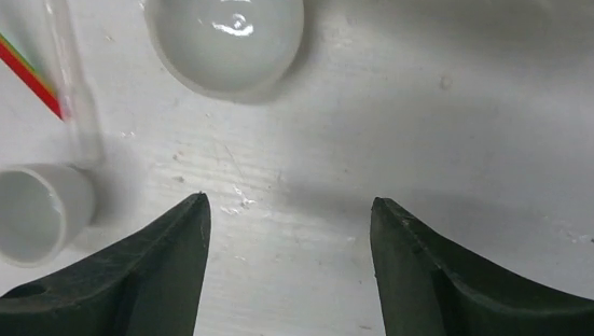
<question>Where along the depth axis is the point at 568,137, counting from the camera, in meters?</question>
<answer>I'd estimate 0.195 m.</answer>
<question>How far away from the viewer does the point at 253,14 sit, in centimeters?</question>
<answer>Looks like 19.9 cm.</answer>
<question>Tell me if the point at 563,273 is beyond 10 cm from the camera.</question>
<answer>Yes</answer>
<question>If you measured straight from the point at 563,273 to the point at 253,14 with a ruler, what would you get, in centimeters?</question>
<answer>About 17.6 cm.</answer>
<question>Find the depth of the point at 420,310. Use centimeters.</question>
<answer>Around 9.2 cm.</answer>
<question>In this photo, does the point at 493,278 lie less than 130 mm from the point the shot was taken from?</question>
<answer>Yes</answer>
